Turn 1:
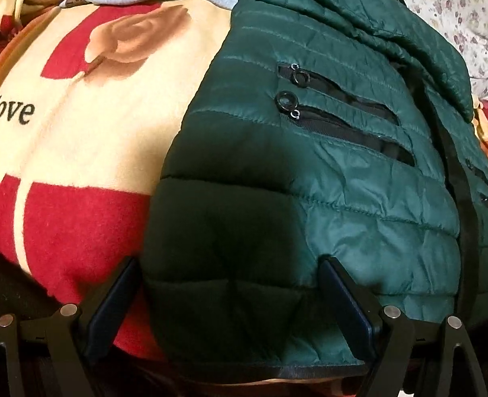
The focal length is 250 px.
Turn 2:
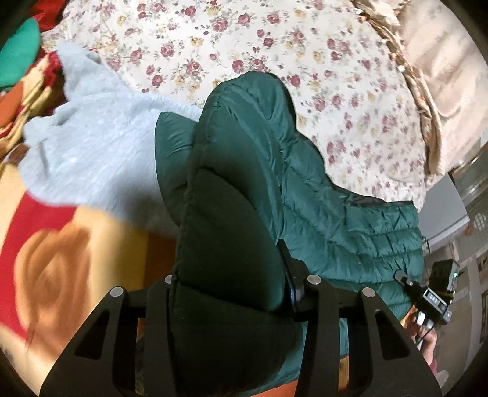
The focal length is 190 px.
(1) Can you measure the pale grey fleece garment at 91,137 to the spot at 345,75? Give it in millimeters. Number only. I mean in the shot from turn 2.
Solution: 489
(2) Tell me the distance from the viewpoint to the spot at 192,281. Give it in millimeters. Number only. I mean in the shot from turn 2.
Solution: 74
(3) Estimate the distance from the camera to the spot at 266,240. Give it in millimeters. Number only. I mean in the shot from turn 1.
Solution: 105
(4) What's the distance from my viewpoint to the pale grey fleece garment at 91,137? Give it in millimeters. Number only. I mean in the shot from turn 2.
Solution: 182
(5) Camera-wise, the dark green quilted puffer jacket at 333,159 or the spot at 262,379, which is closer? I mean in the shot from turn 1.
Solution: spot at 262,379
